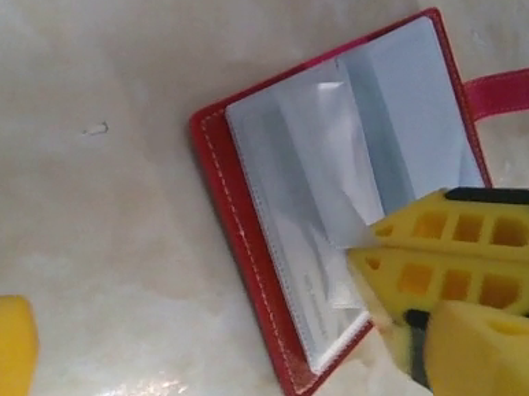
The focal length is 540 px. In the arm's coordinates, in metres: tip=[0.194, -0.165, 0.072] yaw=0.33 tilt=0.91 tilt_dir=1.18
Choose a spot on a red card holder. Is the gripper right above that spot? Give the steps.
Red card holder: at (247, 208)
Going straight down, the gripper lands at: (78, 291)
Offset right in the image ≈ 0.054 m
Offset up in the image ≈ 0.023 m
Image right, in the arm's axes = (cos(yaw), sin(yaw)) = (cos(0.33), sin(0.33)) = (0.946, 0.324)
Image up, in the arm's axes = (-sin(yaw), cos(yaw)) = (-0.324, 0.946)
Move = offset right × image right + offset up × image up = 0.054 × (0.946, 0.324) + 0.023 × (-0.324, 0.946) = (0.044, 0.039) m
New position = tip + move = (0.194, -0.165) + (0.044, 0.039) = (0.238, -0.126) m
Distance to move = √(0.044² + 0.039²) = 0.059 m
Lined up (within 0.02 m)? 0.059 ≥ 0.02, so no
